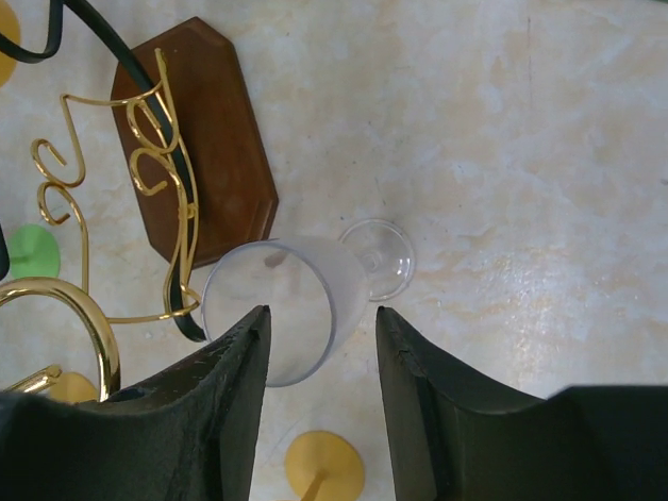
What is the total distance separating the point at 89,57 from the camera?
1.361 ft

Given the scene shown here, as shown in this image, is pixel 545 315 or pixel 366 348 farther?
pixel 366 348

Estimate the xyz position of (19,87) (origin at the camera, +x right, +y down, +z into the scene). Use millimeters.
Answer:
(-336, -174, 442)

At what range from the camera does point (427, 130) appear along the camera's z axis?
331mm

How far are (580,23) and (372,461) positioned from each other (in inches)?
15.07

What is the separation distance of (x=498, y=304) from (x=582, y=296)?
6.0 centimetres

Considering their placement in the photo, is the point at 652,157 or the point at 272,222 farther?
the point at 272,222

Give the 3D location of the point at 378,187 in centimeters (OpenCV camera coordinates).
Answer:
(3.7, -5.2, 34.6)

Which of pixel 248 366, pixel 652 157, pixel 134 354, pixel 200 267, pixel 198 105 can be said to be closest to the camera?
pixel 248 366

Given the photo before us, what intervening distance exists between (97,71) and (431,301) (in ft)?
1.29

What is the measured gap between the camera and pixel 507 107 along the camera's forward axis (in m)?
0.31

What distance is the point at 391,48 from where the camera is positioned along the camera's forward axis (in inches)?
13.15

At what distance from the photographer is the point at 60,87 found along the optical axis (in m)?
0.43

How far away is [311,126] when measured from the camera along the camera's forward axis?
0.36 metres

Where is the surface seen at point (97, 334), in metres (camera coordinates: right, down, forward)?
(-0.054, 0.019, 0.094)

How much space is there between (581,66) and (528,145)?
64mm

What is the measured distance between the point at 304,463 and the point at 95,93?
16.37 inches

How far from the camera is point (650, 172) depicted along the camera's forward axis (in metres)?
0.29

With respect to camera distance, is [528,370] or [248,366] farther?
[528,370]

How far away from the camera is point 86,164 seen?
0.43 metres

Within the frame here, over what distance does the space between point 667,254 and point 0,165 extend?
0.64m

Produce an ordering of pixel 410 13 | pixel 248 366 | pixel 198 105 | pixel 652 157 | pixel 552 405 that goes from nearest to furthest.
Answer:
pixel 552 405 → pixel 248 366 → pixel 652 157 → pixel 410 13 → pixel 198 105

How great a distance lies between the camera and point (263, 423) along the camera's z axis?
1.288 feet
